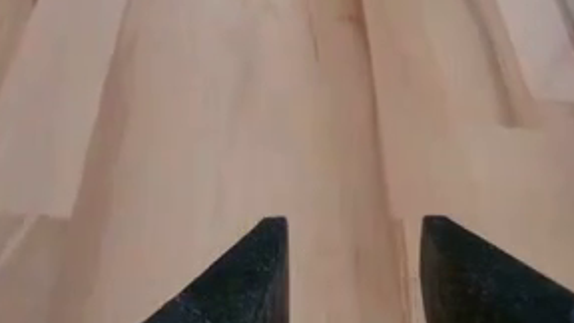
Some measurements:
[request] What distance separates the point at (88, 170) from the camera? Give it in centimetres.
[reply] 28.2 cm or so.
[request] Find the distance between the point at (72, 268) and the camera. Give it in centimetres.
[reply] Maybe 25.5 cm.
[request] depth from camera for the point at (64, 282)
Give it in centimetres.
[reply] 25.1 cm from the camera.
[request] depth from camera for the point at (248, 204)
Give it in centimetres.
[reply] That's 28.6 cm.
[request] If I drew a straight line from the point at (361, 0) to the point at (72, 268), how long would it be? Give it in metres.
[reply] That's roughly 0.232 m.
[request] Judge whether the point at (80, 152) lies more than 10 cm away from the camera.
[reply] Yes
